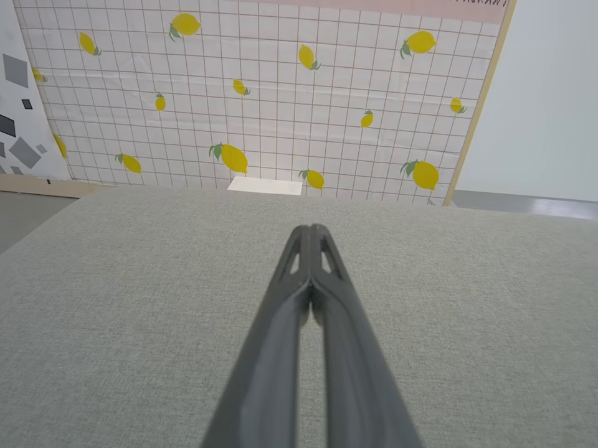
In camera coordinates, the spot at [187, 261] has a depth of 30.5 centimeters.
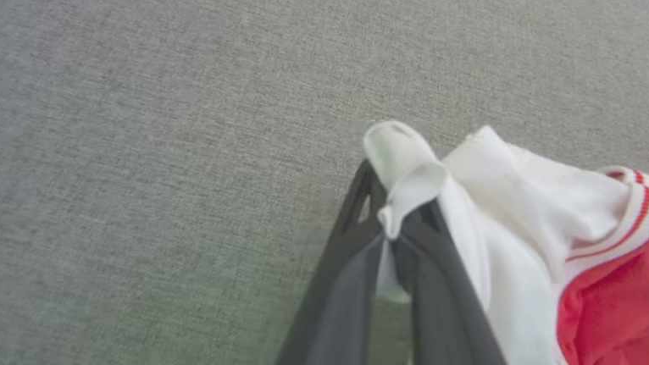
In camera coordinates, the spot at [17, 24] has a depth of 16.3 centimeters.
